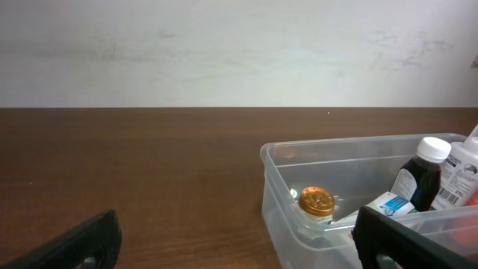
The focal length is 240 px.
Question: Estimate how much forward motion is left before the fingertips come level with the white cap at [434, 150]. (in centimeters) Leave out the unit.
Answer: 18.4

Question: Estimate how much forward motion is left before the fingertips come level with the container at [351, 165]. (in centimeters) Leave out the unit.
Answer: 21.9

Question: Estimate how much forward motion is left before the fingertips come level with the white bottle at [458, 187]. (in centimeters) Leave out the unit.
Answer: 18.5

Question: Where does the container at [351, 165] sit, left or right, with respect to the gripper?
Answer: right

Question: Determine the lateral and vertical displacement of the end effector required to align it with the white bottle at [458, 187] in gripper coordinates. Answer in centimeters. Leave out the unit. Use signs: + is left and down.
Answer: -29.1, 13.1

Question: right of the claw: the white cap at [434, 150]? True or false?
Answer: true

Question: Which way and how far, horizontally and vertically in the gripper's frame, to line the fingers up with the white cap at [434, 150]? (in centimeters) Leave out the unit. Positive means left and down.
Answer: -23.7, 7.3

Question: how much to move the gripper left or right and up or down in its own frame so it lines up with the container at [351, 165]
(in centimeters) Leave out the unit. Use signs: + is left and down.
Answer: -15.9, 11.7

